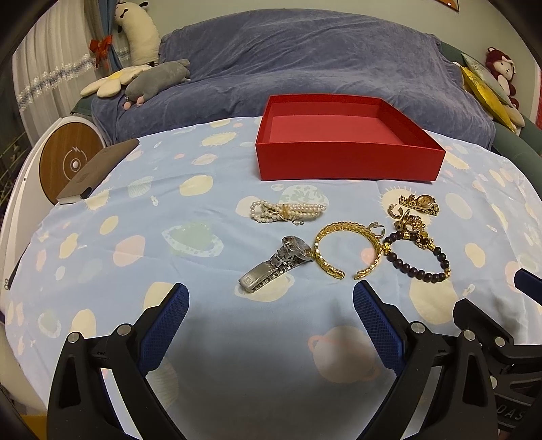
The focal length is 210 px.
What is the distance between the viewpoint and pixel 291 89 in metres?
0.692

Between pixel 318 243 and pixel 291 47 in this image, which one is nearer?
pixel 318 243

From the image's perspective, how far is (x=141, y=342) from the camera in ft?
0.199

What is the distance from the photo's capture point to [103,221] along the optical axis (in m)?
0.224

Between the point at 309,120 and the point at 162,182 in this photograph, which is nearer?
the point at 162,182

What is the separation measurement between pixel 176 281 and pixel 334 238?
5.61 inches

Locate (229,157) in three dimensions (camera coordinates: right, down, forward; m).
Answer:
(-0.062, -0.101, 0.288)

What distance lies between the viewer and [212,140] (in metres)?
0.339

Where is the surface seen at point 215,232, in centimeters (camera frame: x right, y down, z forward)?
(-5.4, 0.5, 19.4)

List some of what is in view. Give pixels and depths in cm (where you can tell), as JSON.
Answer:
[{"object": "blue cover", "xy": [305, 68], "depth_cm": 84.8}, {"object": "dark bead bracelet", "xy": [418, 257]}, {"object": "brown phone-like slab", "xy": [98, 171], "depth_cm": 31.1}, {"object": "silver watch", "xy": [274, 264], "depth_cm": 16.3}, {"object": "gold cuff bangle", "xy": [345, 248]}, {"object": "gold watch", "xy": [420, 204], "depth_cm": 18.9}]

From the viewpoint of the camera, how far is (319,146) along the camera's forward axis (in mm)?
204

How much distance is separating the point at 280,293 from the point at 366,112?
0.411 metres

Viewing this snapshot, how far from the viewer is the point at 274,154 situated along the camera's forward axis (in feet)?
0.707

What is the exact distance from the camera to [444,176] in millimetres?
232

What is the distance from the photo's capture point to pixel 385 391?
90 mm

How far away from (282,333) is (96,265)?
21.5 cm

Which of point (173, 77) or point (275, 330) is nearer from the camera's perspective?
point (275, 330)

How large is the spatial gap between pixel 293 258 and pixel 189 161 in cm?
23.1
